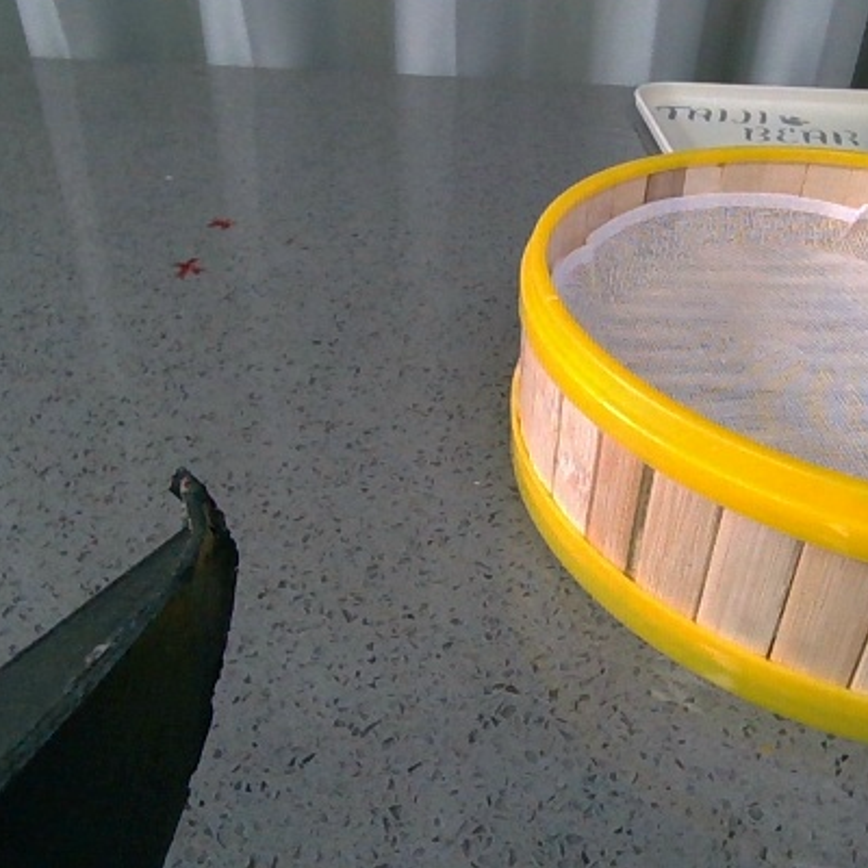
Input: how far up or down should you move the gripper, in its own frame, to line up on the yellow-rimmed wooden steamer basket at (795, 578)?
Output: Shift 6.3 cm down.
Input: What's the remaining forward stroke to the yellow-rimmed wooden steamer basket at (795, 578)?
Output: Around 5.9 cm forward.
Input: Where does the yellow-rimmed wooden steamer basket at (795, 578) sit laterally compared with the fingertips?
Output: Just about 5.2 cm right.
